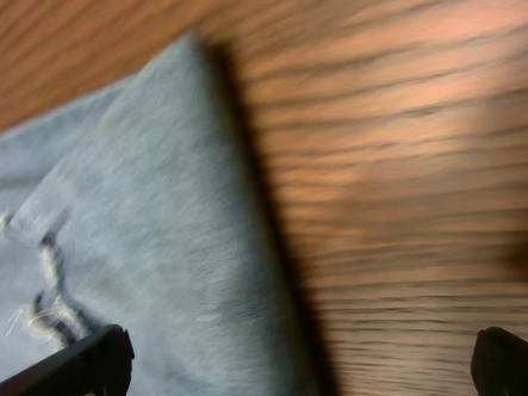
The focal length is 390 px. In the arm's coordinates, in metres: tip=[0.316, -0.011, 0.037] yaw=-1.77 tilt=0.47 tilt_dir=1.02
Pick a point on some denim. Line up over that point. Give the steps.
Denim: pixel (94, 209)
Going straight down, the gripper lands at: (359, 273)
Error right in the image: about -0.120 m
Error up in the image: about 0.010 m
Image right, in the arm's axes = (cos(yaw), sin(yaw)) = (cos(-1.77), sin(-1.77)) = (-0.198, -0.980)
Image up, in the arm's axes = (-sin(yaw), cos(yaw)) = (0.980, -0.198)
Move = error right * image right + error up * image up = -0.120 * (-0.198, -0.980) + 0.010 * (0.980, -0.198) = (0.034, 0.116) m
Target = tip + move = (0.316, -0.011) + (0.034, 0.116) = (0.350, 0.105) m
Length of the move = sqrt(0.034^2 + 0.116^2) = 0.121 m
Already lined up (within 0.02 m)? 0.121 >= 0.02, so no
